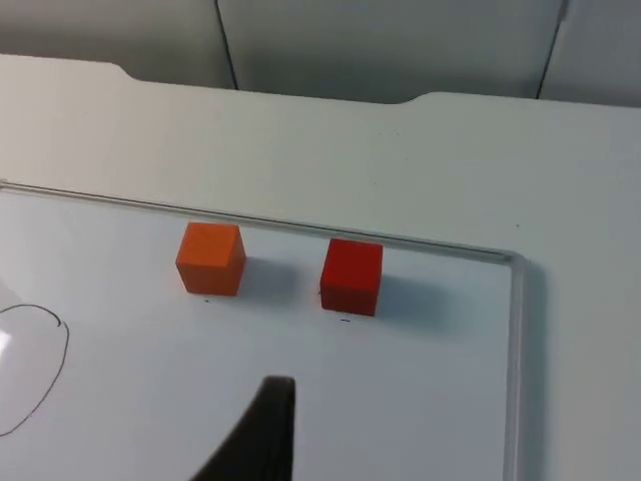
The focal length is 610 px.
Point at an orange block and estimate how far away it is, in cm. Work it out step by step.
Location: (210, 261)
Edge pixels: (208, 294), (213, 223)
Size in the image = √((213 - 208)² + (294 - 223)²) = 71 px
Real size ≈ 6.9 cm
Distance from the camera = focal length · real size / size in the image = 610 · 6.9 / 71 = 59.3 cm
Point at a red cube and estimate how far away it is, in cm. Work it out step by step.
Location: (351, 280)
Edge pixels: (345, 312), (356, 242)
Size in the image = √((356 - 345)² + (312 - 242)²) = 71 px
Real size ≈ 6.7 cm
Distance from the camera = focal length · real size / size in the image = 610 · 6.7 / 71 = 57.6 cm
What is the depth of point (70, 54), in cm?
89.7
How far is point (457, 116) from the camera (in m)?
0.726
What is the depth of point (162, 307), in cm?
58.9
